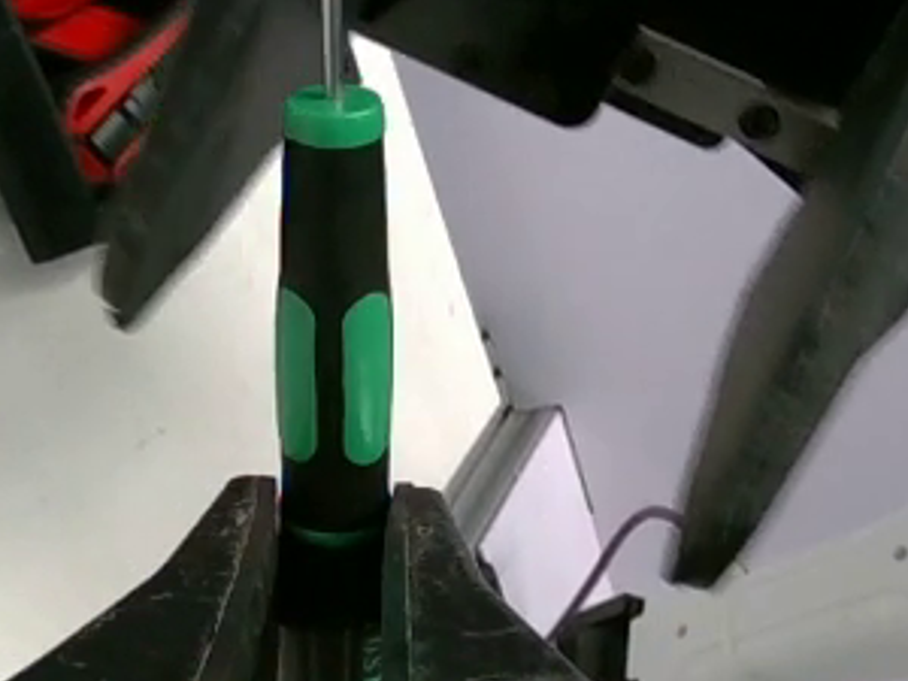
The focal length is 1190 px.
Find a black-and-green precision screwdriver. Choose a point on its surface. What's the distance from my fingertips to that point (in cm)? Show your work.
Where the fingertips would meet: pixel (340, 514), depth ≈ 14.9 cm
Black-and-green precision screwdriver: pixel (334, 276), depth ≈ 12.2 cm
Ahead = object depth − fingertip depth = 12.2 − 14.9 = -2.7 cm
Right of the fingertips ≈ 0.0 cm
Down from the fingertips ≈ -2.7 cm
Straight-line distance = √(ahead² + right² + down²) = √((-2.7)² + 0.0² + (-2.7)²) = 3.8 cm
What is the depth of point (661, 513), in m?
0.905
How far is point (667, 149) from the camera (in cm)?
77.7
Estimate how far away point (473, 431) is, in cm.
77.8
